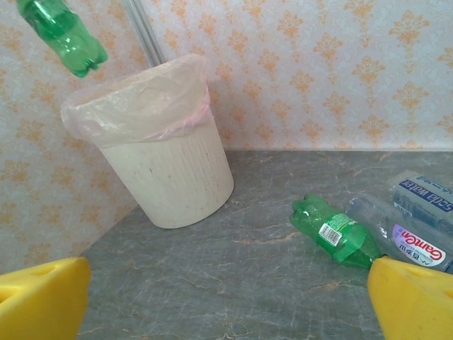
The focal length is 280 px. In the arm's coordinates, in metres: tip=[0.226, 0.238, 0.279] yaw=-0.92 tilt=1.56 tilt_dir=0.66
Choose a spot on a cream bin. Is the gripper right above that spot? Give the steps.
Cream bin: at (167, 166)
Spot straight below the gripper: below the image
Error right in the image ≈ -0.161 m
Error up in the image ≈ 0.388 m
Image right, in the arm's axes = (cos(yaw), sin(yaw)) = (cos(-0.92), sin(-0.92)) = (0.606, -0.796)
Image up, in the arm's axes = (-sin(yaw), cos(yaw)) = (0.796, 0.606)
Move = error right × image right + error up × image up = -0.161 × (0.606, -0.796) + 0.388 × (0.796, 0.606) = (0.211, 0.363) m
Target = tip + move = (0.226, 0.238) + (0.211, 0.363) = (0.437, 0.601) m
Length of the move = √(0.211² + 0.363²) = 0.420 m
Lined up (within 0.02 m)? 0.420 ≥ 0.02, so no
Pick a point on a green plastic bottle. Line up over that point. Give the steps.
Green plastic bottle: at (64, 40)
Spot straight below the gripper: below the image
Error right in the image ≈ -0.199 m
Error up in the image ≈ 0.358 m
Image right, in the arm's axes = (cos(yaw), sin(yaw)) = (cos(-0.92), sin(-0.92)) = (0.606, -0.796)
Image up, in the arm's axes = (-sin(yaw), cos(yaw)) = (0.796, 0.606)
Move = error right × image right + error up × image up = -0.199 × (0.606, -0.796) + 0.358 × (0.796, 0.606) = (0.164, 0.375) m
Target = tip + move = (0.226, 0.238) + (0.164, 0.375) = (0.390, 0.613) m
Length of the move = √(0.164² + 0.375²) = 0.409 m
Already lined up (within 0.02 m)? 0.409 ≥ 0.02, so no
